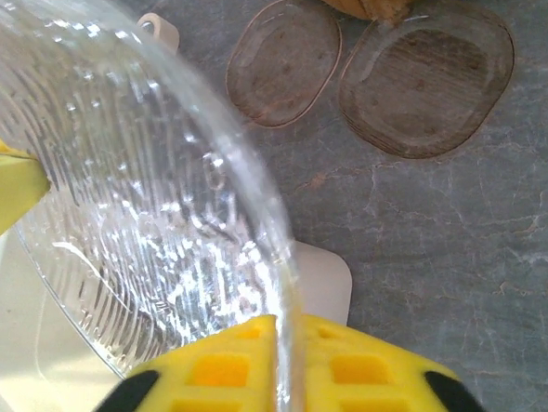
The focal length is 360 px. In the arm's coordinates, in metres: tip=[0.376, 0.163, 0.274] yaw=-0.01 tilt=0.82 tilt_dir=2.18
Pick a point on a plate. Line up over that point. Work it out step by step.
Plate: at (147, 207)
Spot straight below the gripper: (450, 283)
Error right in the picture ≈ -0.061 m
Error up in the picture ≈ 0.037 m
Picture right, in the arm's axes = (cos(yaw), sin(yaw)) = (cos(-0.01), sin(-0.01)) = (1.000, -0.010)
Picture up, in the arm's axes = (-sin(yaw), cos(yaw)) = (0.010, 1.000)
Move = error right · picture right + error up · picture up = -0.061 · (1.000, -0.010) + 0.037 · (0.010, 1.000) = (-0.061, 0.038) m
Target = tip + move = (0.376, 0.163) + (-0.061, 0.038) = (0.315, 0.201) m
Length of the move = √((-0.061)² + 0.038²) = 0.072 m
Already lined up (within 0.02 m)? 0.072 ≥ 0.02, so no
